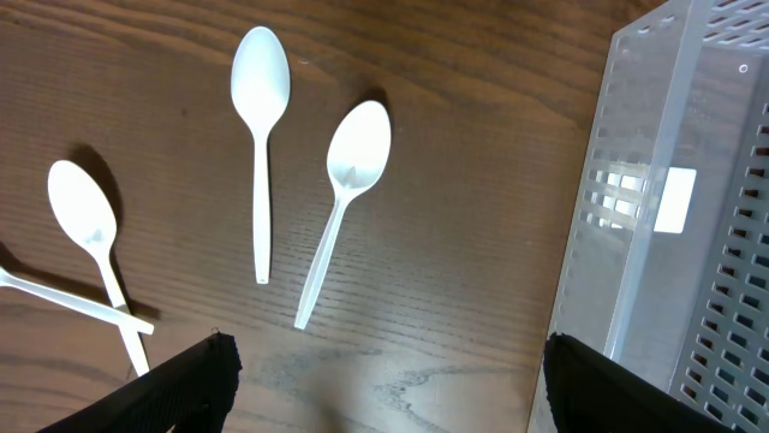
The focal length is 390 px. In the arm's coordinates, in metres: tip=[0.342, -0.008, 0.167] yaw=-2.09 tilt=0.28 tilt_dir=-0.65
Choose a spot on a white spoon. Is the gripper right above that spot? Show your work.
White spoon: at (76, 196)
Where the gripper would land: (376, 219)
Error right in the image ≈ -0.196 m
Error up in the image ≈ 0.016 m
Image right, in the arm's axes = (cos(yaw), sin(yaw)) = (cos(-2.09), sin(-2.09)) = (-0.496, -0.868)
Image up, in the arm's axes = (-sin(yaw), cos(yaw)) = (0.868, -0.496)
Move = error right × image right + error up × image up = -0.196 × (-0.496, -0.868) + 0.016 × (0.868, -0.496) = (0.111, 0.162) m
New position = tip + move = (0.342, -0.008) + (0.111, 0.162) = (0.453, 0.154) m
Distance to move = √(0.111² + 0.162²) = 0.196 m
Lined up (within 0.02 m)? 0.196 ≥ 0.02, so no
